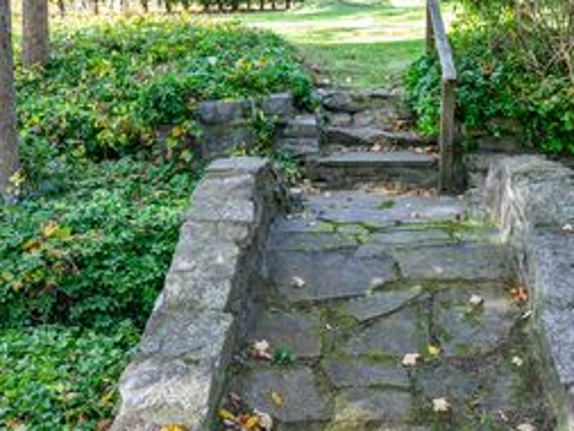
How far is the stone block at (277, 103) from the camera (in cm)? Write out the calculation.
Endpoints: (259, 105), (294, 105)
Actual span ≈ 32.1 cm
Span in pixels = 294 - 259 = 35 px
Focal length ≈ 730 px
Distance = focal length * actual span / span in pixels = 730 * 32.1 / 35 = 669.5 cm
